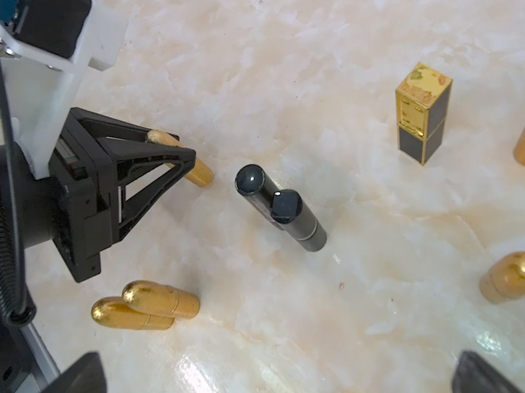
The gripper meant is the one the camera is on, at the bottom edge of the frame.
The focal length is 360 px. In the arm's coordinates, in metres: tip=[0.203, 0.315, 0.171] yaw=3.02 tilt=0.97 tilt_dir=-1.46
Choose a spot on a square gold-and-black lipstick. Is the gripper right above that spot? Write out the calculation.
Square gold-and-black lipstick: pixel (423, 111)
Where the gripper would land: (357, 371)
Error right in the image ≈ 0.058 m
Error up in the image ≈ 0.126 m
Image right, in the arm's axes = (cos(yaw), sin(yaw)) = (cos(3.02), sin(3.02)) = (-0.993, 0.121)
Image up, in the arm's axes = (-sin(yaw), cos(yaw)) = (-0.121, -0.993)
Move = error right × image right + error up × image up = 0.058 × (-0.993, 0.121) + 0.126 × (-0.121, -0.993) = (-0.073, -0.118) m
Goal = tip + move = (0.203, 0.315) + (-0.073, -0.118) = (0.130, 0.197) m
Length of the move = √((-0.073)² + (-0.118)²) = 0.139 m
Lined up (within 0.02 m)? 0.139 ≥ 0.02, so no
